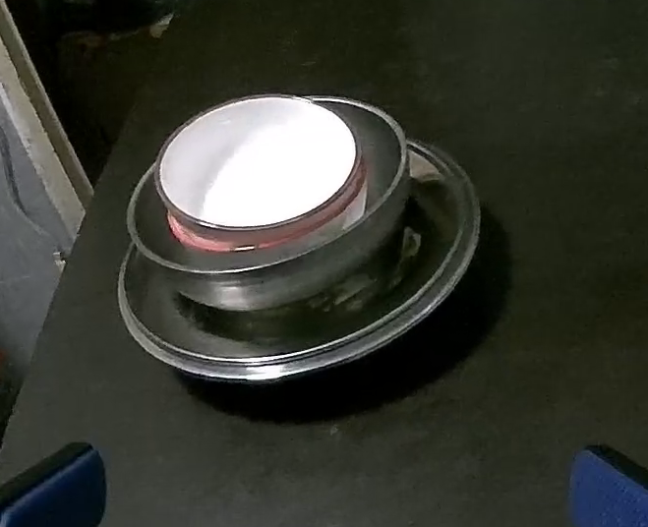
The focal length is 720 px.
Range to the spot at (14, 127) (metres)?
That's 1.083 metres.
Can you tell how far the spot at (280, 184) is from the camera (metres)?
I'd say 0.294 metres.
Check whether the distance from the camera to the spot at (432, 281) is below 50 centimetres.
yes
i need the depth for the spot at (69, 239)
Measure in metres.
The spot at (69, 239) sits about 1.231 metres away.
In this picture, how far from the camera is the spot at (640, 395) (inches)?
Around 10.0 inches.
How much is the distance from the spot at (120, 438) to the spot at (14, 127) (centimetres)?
Estimated: 93.1 centimetres.
